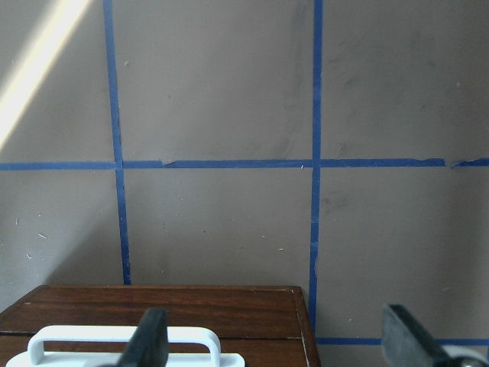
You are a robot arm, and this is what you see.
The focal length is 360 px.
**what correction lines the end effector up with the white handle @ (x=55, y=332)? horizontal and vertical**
left 17.6 cm, then down 8.3 cm

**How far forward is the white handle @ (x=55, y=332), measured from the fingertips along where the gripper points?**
about 13.2 cm

